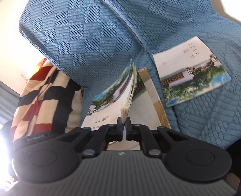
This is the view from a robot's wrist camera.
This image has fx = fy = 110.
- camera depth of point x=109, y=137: 8.9 cm
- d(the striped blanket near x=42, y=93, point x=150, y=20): 52.3 cm
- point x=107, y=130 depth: 9.0 cm
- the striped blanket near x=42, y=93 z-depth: 40.5 cm
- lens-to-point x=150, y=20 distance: 31.0 cm
